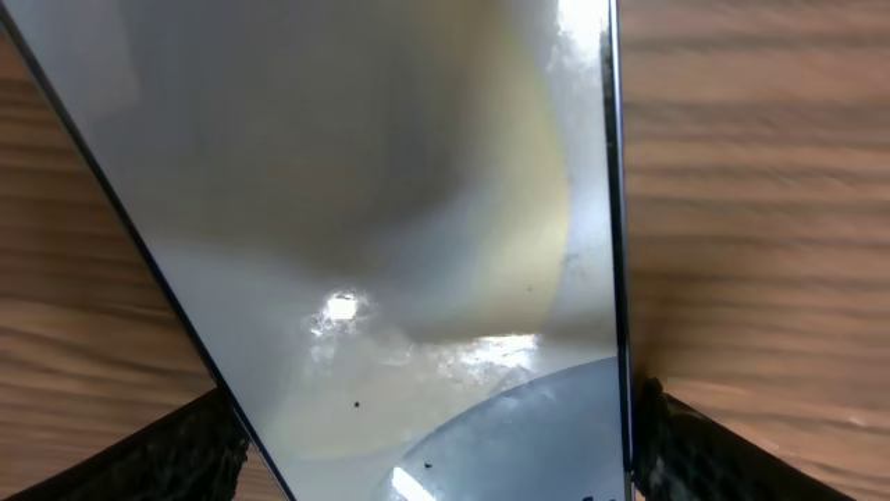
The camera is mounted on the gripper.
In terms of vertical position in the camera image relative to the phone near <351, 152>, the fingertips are further down.
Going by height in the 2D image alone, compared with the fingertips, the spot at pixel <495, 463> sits lower.
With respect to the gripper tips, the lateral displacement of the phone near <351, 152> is 0.6 inches to the left.
